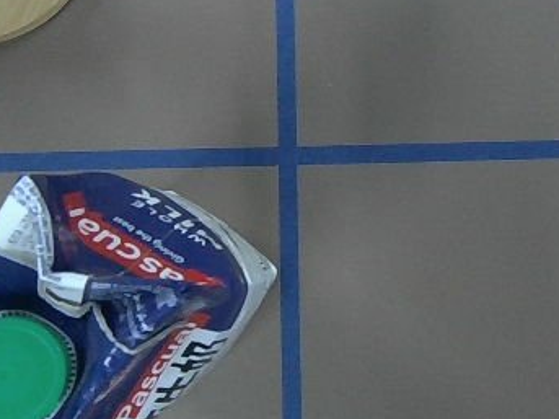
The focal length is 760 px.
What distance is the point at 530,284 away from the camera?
1.309 ft

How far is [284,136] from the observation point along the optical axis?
0.409 m

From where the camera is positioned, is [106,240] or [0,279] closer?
[0,279]

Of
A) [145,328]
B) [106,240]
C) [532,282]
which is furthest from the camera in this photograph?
[532,282]

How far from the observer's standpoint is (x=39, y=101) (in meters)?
0.417

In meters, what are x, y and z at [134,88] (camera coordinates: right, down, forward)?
(-0.078, -0.065, 0.414)

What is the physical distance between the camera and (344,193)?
406 millimetres

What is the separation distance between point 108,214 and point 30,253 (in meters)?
0.045

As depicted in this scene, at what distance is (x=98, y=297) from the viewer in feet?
0.718

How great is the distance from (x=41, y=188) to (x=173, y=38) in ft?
0.717

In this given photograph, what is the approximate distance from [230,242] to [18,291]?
0.111 m

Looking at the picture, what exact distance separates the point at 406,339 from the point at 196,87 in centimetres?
17.7

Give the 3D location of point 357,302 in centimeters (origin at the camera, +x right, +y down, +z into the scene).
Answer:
(4.2, 5.0, 40.4)

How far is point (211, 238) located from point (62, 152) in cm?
17.0

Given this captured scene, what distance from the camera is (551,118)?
0.401 meters

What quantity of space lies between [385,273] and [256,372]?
86 millimetres

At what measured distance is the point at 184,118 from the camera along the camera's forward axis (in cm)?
41.2

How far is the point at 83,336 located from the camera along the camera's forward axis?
0.223 m

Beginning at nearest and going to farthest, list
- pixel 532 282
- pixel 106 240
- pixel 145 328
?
pixel 145 328, pixel 106 240, pixel 532 282

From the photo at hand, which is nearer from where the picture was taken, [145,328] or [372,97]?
[145,328]

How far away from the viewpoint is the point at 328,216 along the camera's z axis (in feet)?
1.332

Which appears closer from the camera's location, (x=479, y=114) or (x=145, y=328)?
(x=145, y=328)

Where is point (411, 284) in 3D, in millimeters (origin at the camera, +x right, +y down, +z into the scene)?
(71, 40, 402)
